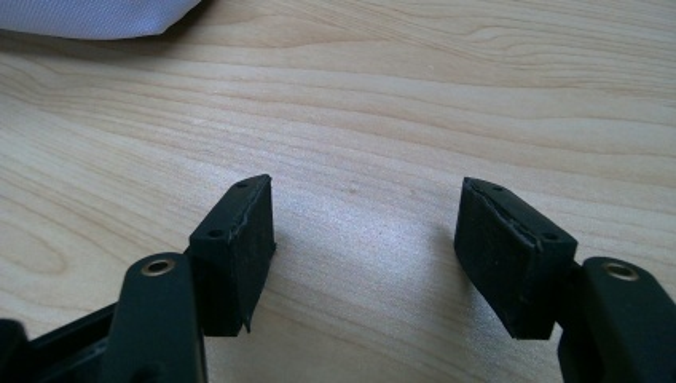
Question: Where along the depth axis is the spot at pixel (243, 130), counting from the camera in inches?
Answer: 5.1

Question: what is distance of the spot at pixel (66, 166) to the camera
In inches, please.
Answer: 4.7

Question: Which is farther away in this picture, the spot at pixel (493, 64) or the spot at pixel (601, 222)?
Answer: spot at pixel (493, 64)

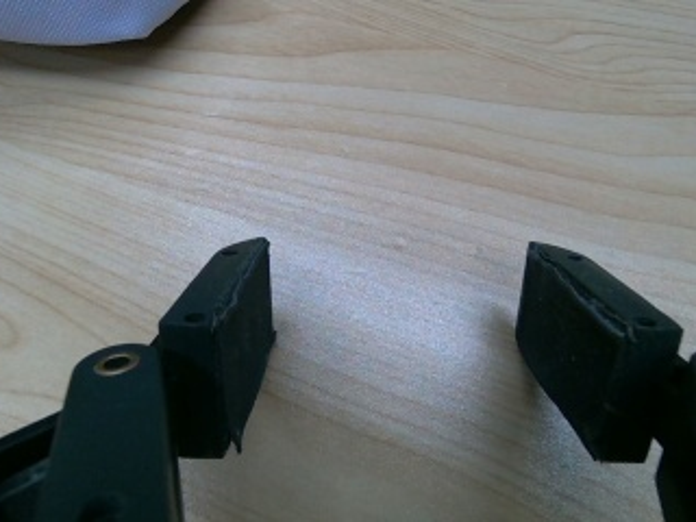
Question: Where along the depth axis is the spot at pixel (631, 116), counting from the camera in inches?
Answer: 5.5

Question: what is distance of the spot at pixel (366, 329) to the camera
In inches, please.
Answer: 4.2

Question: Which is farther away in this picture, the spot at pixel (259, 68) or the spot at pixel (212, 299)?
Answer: spot at pixel (259, 68)

